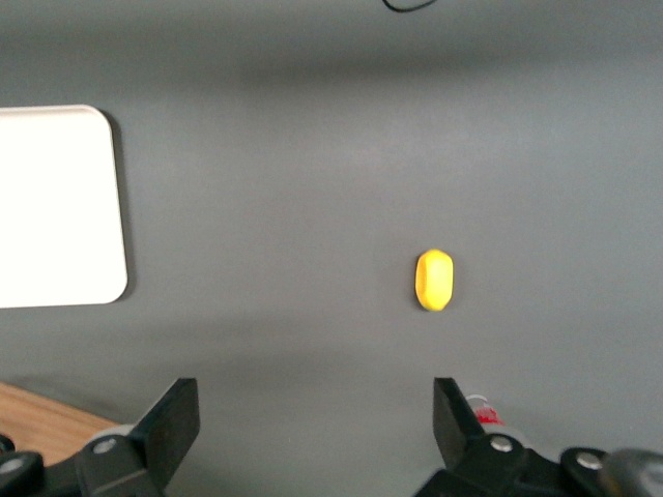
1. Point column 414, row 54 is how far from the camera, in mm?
527
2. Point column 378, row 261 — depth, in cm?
56.0
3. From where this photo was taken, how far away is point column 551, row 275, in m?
0.573
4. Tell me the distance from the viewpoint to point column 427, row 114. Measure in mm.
538
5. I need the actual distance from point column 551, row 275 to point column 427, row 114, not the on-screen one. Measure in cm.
29.2
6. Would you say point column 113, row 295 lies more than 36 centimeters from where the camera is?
Yep.
